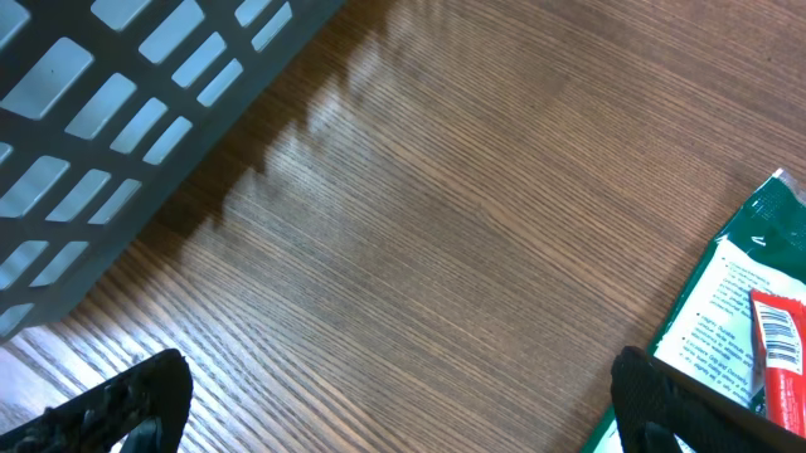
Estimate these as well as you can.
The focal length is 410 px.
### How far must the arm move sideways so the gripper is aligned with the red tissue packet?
right 18.4cm

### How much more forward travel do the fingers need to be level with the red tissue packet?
around 8.9cm

